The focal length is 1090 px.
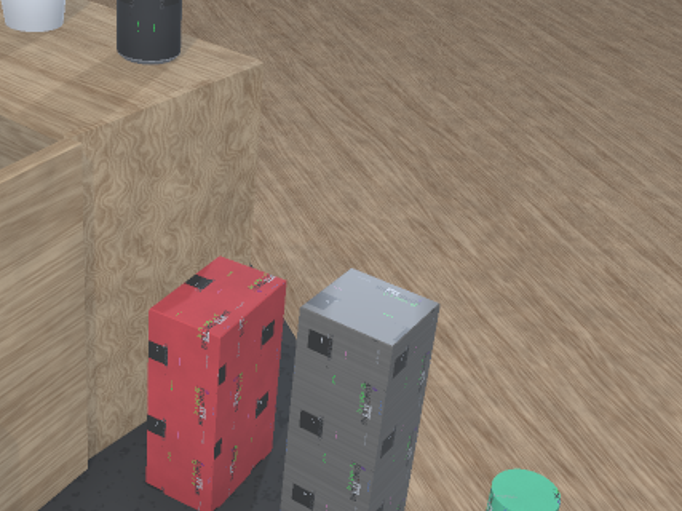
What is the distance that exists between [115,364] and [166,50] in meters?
0.262

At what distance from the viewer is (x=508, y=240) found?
2.701 meters

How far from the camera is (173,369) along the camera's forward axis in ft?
2.686

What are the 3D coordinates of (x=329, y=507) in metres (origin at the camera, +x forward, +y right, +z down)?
(0.830, -0.009, 0.190)

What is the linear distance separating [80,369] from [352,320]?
229 millimetres

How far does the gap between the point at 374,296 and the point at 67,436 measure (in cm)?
27.4

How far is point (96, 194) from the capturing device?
79.6 cm

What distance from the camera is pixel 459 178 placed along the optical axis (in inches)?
117.16

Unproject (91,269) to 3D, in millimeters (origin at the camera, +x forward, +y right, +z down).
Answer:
(823, -190, 10)

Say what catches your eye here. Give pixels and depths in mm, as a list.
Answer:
- box (213, 382): 804 mm

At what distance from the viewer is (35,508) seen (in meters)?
0.846

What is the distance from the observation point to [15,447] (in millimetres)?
794

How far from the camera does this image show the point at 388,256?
2.575 meters

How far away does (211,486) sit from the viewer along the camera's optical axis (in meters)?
0.853
